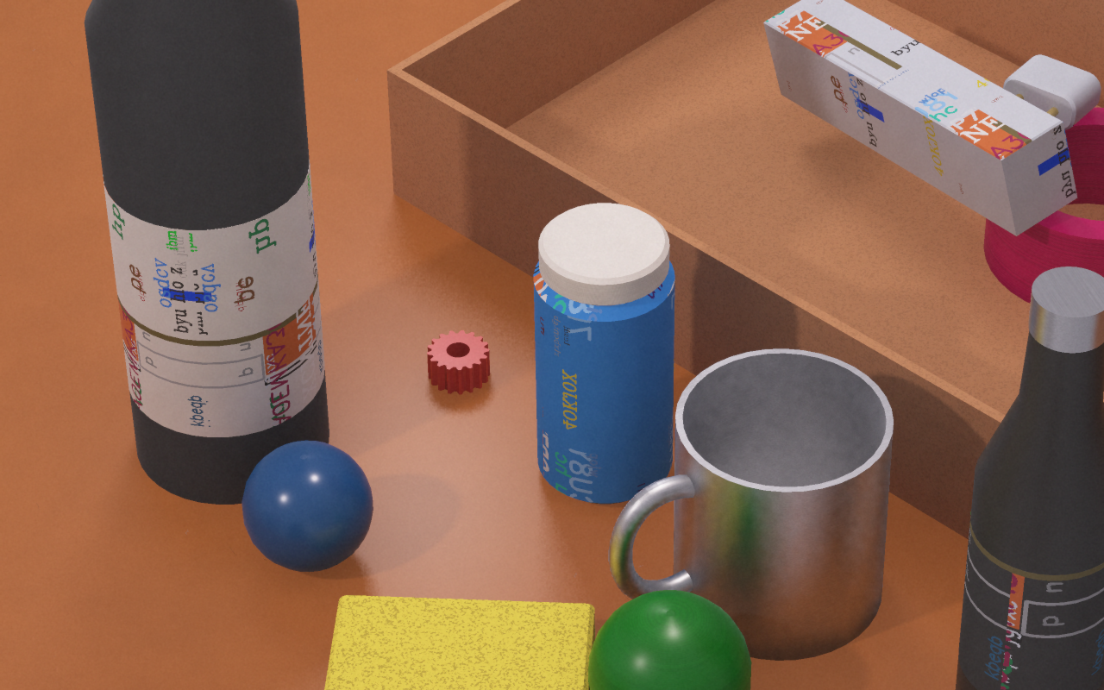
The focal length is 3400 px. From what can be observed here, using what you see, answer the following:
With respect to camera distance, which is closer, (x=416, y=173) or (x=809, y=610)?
(x=809, y=610)

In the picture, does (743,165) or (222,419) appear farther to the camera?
(743,165)

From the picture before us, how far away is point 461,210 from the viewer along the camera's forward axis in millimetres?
1654

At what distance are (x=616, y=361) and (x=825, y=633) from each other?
0.478 feet

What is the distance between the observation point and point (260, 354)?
57.74 inches

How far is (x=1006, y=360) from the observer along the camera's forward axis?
1.580 m

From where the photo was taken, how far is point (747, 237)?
1.654 metres

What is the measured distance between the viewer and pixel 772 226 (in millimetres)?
1661

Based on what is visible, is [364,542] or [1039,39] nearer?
[364,542]

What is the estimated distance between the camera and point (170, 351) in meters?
1.464

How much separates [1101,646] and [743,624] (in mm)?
158

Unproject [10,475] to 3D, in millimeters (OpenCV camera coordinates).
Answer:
(-244, 59, 1533)

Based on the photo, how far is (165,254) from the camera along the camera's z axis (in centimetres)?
142.8

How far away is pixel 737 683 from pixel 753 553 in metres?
0.061

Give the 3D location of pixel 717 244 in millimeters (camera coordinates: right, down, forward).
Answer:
(80, -49, 1650)

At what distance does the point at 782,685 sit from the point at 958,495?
125mm

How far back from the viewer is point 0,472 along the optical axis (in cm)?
153.5
